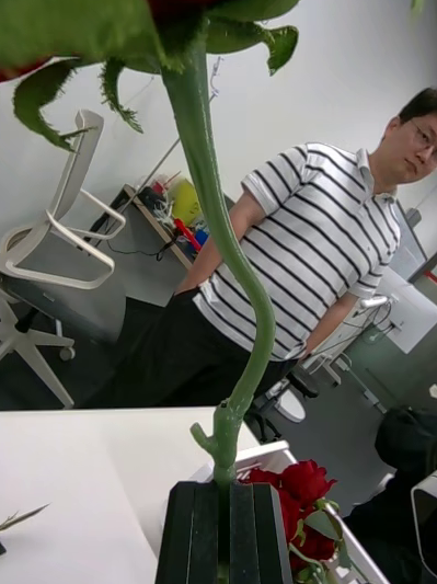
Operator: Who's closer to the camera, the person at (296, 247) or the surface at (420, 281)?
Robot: the person at (296, 247)
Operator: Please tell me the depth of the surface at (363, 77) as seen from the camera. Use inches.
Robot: 112.3 inches
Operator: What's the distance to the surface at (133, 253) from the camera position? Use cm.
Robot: 259.7 centimeters
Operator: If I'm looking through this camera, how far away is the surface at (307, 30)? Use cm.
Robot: 231.7 centimeters
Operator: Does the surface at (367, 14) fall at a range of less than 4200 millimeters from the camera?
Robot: yes
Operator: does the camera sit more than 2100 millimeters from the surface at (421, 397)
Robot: yes
